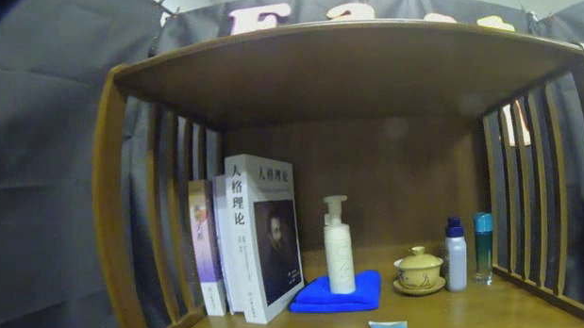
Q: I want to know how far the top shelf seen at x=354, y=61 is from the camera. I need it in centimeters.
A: The top shelf seen at x=354, y=61 sits about 34.8 centimeters away.
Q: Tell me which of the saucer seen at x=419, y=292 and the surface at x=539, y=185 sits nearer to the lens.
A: The surface at x=539, y=185 sits closer.
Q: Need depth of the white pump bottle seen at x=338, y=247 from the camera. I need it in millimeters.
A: It's roughly 453 millimeters from the lens.
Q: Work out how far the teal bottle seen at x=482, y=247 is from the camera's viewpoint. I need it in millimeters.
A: That's 422 millimeters.
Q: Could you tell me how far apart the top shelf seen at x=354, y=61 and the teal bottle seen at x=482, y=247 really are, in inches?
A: Looks like 15.4 inches.
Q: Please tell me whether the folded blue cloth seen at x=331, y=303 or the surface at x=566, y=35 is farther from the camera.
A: The surface at x=566, y=35.
